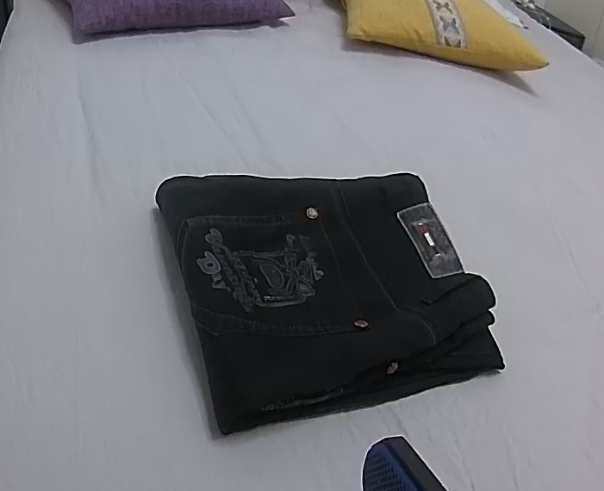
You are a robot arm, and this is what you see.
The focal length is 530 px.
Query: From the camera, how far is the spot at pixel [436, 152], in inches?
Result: Approximately 27.6 in.
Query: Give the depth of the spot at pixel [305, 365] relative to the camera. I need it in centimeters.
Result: Approximately 36.7 cm.
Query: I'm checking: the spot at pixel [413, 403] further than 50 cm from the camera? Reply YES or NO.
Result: NO.
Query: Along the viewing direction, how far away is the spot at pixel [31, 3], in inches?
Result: Approximately 40.4 in.
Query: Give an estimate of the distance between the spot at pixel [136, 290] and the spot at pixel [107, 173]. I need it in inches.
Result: Approximately 7.2 in.
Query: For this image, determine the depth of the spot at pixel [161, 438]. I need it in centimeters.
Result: Approximately 31.0 cm.
